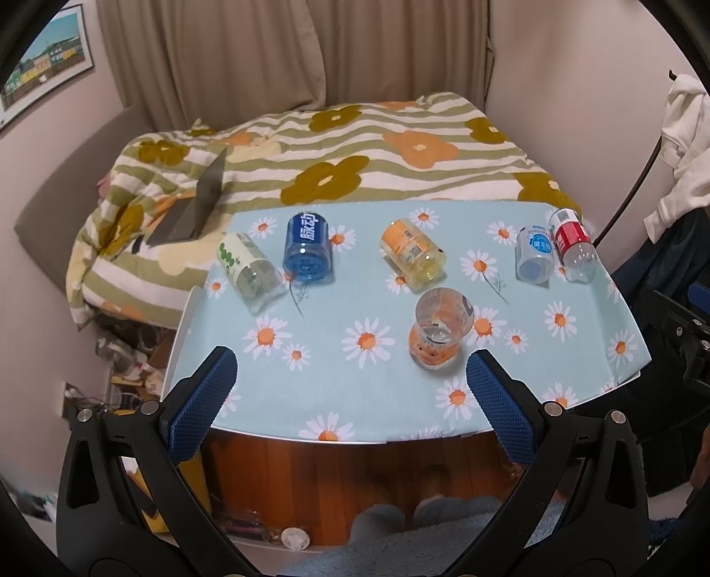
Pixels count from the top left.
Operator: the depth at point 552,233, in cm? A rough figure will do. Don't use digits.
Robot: Forty-one centimetres.
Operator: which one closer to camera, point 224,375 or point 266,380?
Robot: Point 224,375.
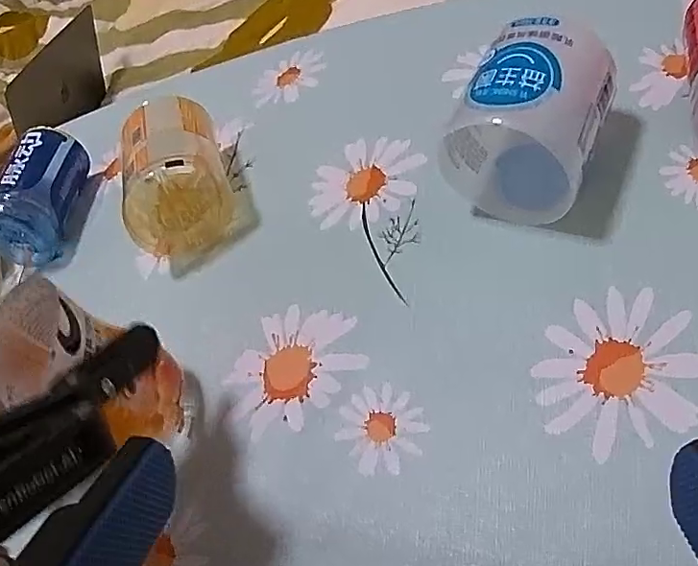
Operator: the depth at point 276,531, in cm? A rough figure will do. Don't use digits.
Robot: Twenty-two centimetres.
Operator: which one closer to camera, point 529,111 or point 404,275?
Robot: Point 529,111.
